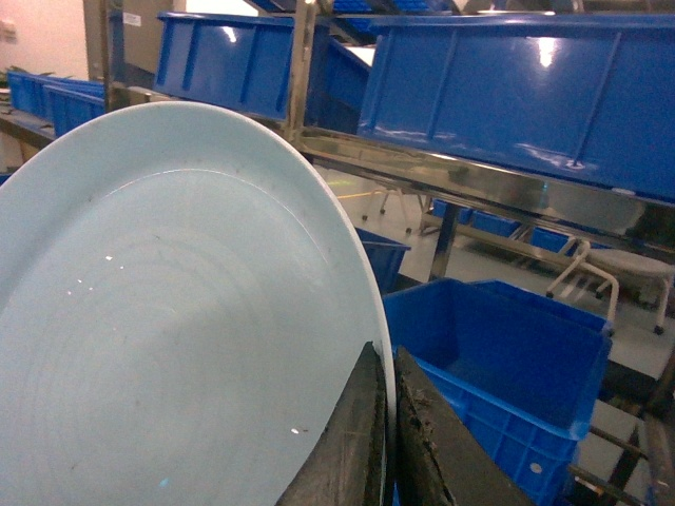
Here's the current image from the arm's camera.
- The surface at (471, 296) or the surface at (191, 238): which one is farther away from the camera?
= surface at (471, 296)
- the surface at (143, 411) vs the surface at (415, 134), which is further away
= surface at (415, 134)
- From this vantage point, how far off is the surface at (265, 253)? (in inches) Round it. Just the number.
= 5
- If I'm looking through this camera, how far away is the surface at (199, 241)? (in inches) Round it. Just the number.
= 5
- How far does the surface at (51, 477) lie from the point of view of this shot? (in inches) Round it. Just the number.
= 5
- Between the surface at (199, 241) and the surface at (51, 477), what's the distance? (in inches) Round it. Just the number.
= 3
